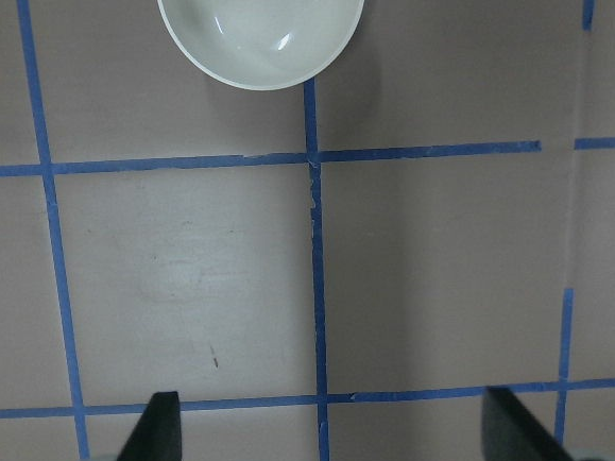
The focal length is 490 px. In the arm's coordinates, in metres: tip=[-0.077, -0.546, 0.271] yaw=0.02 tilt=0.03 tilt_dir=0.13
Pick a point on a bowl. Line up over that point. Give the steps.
Bowl: at (259, 27)
Spot straight below the gripper: (298, 254)
Gap right in the image ≈ -0.028 m
Gap up in the image ≈ 0.191 m
Image right, in the arm's axes = (cos(yaw), sin(yaw)) = (cos(0.02), sin(0.02)) = (1.000, 0.020)
Image up, in the arm's axes = (-sin(yaw), cos(yaw)) = (-0.020, 1.000)
Move = gap right * image right + gap up * image up = -0.028 * (1.000, 0.020) + 0.191 * (-0.020, 1.000) = (-0.032, 0.190) m
Goal = tip + move = (-0.077, -0.546) + (-0.032, 0.190) = (-0.109, -0.356) m
Length of the move = sqrt((-0.032)^2 + 0.190^2) = 0.193 m
Already lined up (within 0.02 m)? 0.193 >= 0.02, so no
